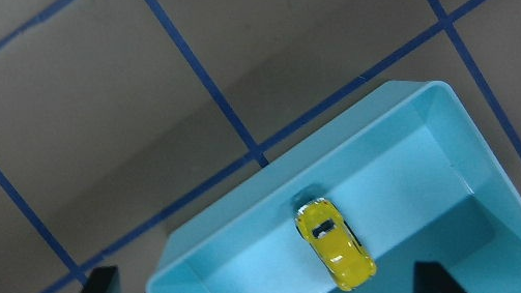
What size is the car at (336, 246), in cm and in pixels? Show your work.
Physical span: about 10.6 cm
Edges: (305, 203), (363, 283)
Span in the image = sqrt((363 - 305)^2 + (283 - 203)^2) = 99 px
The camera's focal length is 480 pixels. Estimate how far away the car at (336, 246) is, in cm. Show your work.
Depth = focal length * physical span / span in the image = 480 * 10.6 / 99 = 51.4 cm
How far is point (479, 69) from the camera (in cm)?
50.4
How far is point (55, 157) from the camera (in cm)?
50.7
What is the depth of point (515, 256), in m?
0.490
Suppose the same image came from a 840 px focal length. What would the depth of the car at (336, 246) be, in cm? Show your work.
Depth = focal length * physical span / span in the image = 840 * 10.6 / 99 = 89.9 cm
